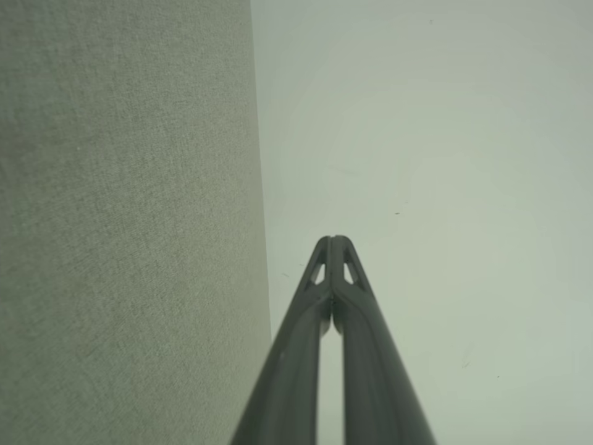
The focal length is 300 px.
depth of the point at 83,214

around 12.9cm

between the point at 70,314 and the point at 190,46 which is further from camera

the point at 190,46

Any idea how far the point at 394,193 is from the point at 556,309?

around 42.3cm

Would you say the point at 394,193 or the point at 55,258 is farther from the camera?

the point at 394,193

